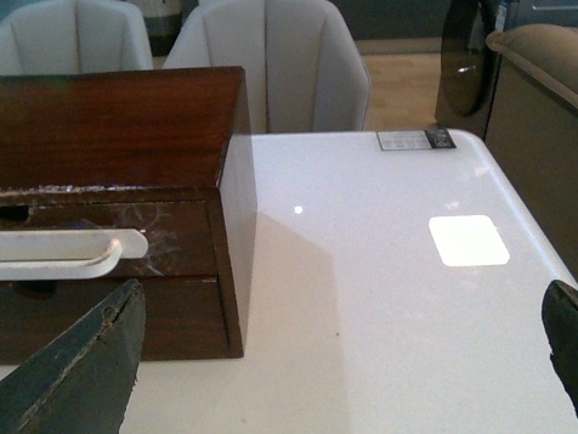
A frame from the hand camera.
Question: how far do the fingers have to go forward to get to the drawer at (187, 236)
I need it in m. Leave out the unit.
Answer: 0.245

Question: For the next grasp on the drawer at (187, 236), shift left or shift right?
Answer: left

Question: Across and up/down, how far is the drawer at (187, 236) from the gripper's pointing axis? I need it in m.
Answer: left 0.101, down 0.162

